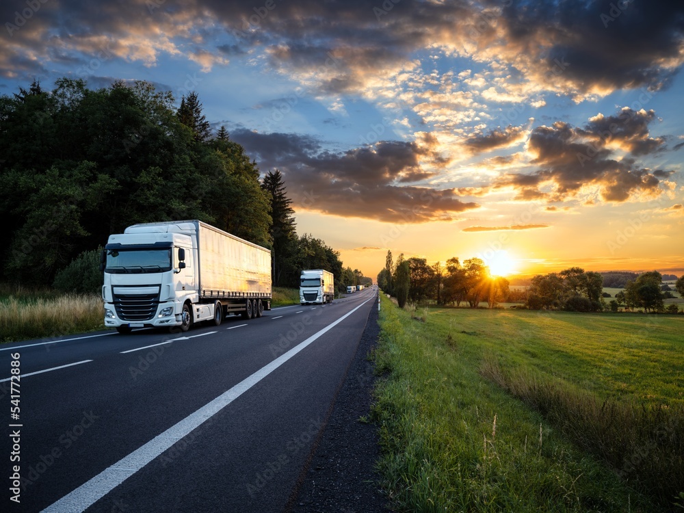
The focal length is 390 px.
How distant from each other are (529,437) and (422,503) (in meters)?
3.45

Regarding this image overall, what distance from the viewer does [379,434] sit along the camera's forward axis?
407 cm

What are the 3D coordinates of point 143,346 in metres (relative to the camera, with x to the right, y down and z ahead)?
(-5.25, 2.39, 10.41)

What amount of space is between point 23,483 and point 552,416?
26.4 feet

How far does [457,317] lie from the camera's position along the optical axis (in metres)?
48.7

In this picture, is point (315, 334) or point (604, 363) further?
point (604, 363)

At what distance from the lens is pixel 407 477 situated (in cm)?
307

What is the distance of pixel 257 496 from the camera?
2770mm

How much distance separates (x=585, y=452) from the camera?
5.84m

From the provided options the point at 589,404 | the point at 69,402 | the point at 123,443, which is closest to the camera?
the point at 123,443

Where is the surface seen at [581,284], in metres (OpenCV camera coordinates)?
(46.69, 5.41, 76.62)

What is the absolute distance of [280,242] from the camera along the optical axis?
75062mm

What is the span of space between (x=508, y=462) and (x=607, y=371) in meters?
15.8

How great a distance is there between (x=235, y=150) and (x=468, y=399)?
5100 centimetres

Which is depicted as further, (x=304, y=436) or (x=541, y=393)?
(x=541, y=393)

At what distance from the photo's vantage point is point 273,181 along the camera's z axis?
7169cm

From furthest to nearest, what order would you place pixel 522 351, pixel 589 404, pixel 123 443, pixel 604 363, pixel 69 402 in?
pixel 522 351 > pixel 604 363 > pixel 589 404 > pixel 69 402 > pixel 123 443

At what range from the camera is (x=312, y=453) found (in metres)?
3.57

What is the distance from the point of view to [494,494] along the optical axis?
2906 millimetres

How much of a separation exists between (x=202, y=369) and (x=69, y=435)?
3414 millimetres

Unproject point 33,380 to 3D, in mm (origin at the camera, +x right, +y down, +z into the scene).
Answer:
(-4982, 2007, 6344)

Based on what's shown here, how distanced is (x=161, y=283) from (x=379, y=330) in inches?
314

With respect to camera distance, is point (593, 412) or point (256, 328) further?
point (256, 328)
